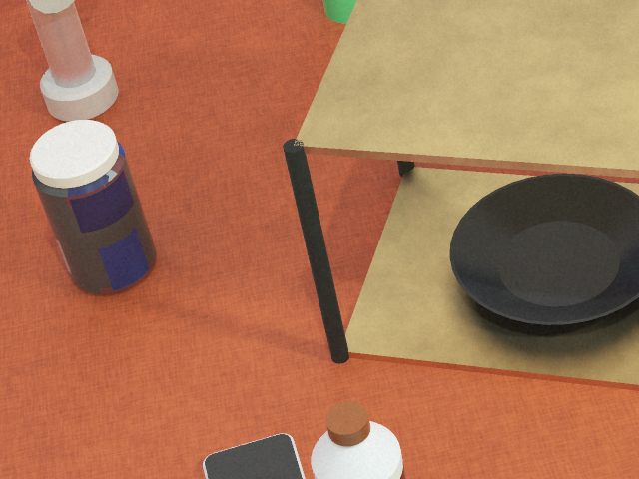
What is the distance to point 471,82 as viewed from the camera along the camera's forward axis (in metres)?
1.179

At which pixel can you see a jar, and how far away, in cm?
(93, 207), 134.1 cm

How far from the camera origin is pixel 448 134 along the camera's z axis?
1140mm

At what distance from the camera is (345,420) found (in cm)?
108.7

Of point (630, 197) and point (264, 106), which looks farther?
point (264, 106)

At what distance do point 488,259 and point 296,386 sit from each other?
7.92 inches

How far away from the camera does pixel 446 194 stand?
1.433m

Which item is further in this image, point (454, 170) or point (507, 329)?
point (454, 170)

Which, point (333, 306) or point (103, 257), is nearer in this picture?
point (333, 306)

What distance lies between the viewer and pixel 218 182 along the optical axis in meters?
1.507

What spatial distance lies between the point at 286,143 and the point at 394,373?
24.3 centimetres

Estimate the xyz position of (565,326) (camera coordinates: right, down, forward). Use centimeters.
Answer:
(20.2, 7.2, 129.5)

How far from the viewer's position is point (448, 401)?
1267 mm

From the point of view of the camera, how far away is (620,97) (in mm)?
1139

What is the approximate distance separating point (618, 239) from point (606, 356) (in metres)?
0.128

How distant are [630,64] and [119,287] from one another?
50.7 cm

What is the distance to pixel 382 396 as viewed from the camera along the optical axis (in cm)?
128.2

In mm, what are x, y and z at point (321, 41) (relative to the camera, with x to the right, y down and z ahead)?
(3, -207, 1642)
